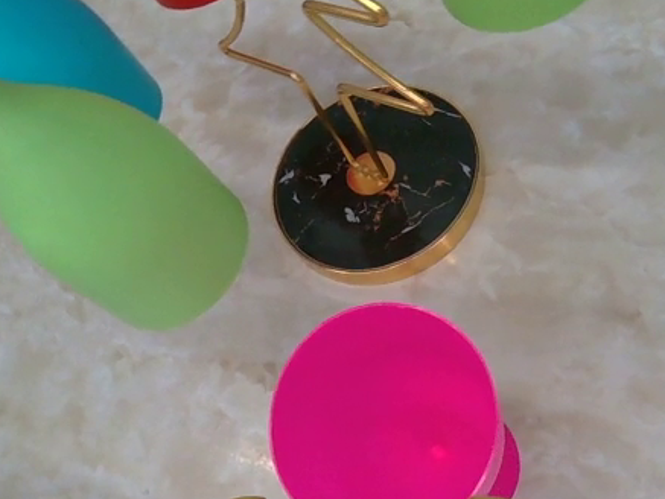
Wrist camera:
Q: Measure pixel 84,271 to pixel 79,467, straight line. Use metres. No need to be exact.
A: 0.26 meters
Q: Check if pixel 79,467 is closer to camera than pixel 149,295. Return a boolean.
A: false
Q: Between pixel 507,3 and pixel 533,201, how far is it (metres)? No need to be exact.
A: 0.16 meters
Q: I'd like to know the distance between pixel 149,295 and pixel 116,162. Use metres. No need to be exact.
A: 0.06 meters
